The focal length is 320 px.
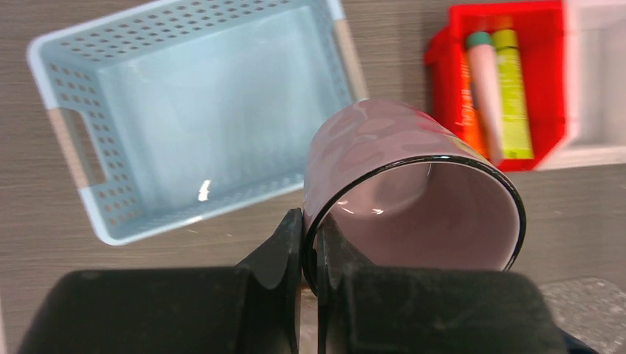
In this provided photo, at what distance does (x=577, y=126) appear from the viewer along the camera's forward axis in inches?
16.17

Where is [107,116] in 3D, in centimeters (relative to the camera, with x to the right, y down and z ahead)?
(-24.1, -7.2, 37.2)

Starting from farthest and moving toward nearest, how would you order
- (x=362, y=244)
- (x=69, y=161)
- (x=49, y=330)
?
(x=69, y=161)
(x=362, y=244)
(x=49, y=330)

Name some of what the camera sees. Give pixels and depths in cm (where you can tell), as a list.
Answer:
- light blue basket [111, 199]: 33.0 cm
- mauve mug [399, 169]

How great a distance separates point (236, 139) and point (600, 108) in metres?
0.467

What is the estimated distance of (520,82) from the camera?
36.5 centimetres

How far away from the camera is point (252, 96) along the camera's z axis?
0.387 meters

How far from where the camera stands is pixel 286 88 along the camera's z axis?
0.388 m

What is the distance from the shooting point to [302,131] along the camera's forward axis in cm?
39.4

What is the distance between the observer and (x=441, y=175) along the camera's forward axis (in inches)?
6.96

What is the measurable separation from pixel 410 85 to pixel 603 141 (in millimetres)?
261

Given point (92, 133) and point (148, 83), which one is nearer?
point (92, 133)

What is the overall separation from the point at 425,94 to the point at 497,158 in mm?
115

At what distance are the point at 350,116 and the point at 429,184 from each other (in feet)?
0.209

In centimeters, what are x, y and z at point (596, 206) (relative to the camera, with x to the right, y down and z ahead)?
(38.0, 3.9, 42.4)

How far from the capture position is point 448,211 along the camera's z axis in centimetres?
16.6

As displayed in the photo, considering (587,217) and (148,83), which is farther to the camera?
(587,217)

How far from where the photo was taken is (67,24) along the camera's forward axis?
37.2 cm
